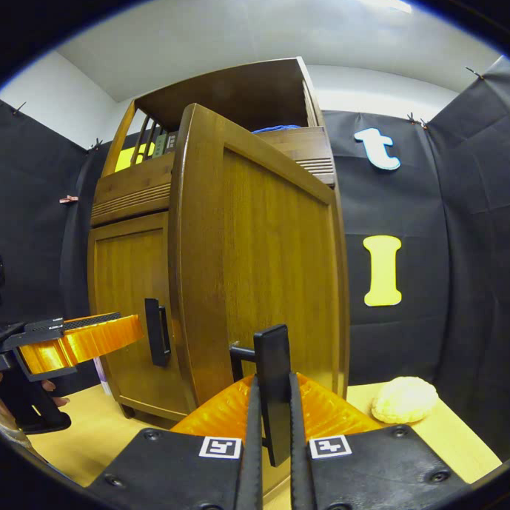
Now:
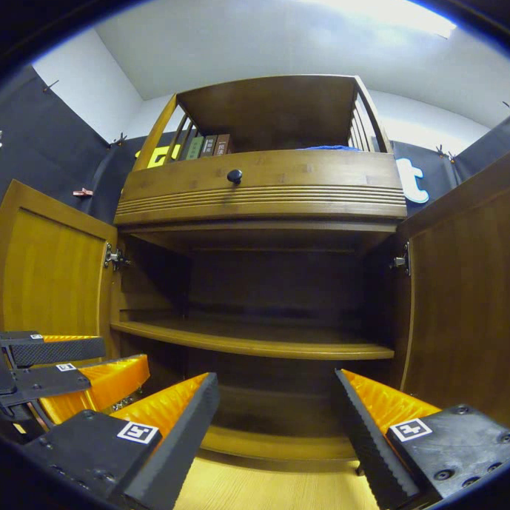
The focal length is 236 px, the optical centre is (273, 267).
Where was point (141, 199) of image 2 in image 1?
[109, 201]
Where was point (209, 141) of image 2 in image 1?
[171, 137]
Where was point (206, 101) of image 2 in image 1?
[163, 101]
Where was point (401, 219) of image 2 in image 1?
[331, 187]
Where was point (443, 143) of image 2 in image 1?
[413, 111]
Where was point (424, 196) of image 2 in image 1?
[395, 163]
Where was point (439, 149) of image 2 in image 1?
[410, 116]
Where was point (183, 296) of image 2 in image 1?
hidden
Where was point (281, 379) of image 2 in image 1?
hidden
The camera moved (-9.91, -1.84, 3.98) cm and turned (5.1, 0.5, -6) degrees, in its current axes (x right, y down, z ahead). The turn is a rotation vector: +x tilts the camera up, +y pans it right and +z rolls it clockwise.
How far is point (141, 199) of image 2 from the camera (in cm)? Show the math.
Same point in image 1: (109, 201)
Lens distortion: too large to triangulate
Depth ≈ 41.9 cm
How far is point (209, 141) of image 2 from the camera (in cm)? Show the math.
Same point in image 1: (171, 137)
Lens distortion: too large to triangulate
Depth ≈ 69.6 cm
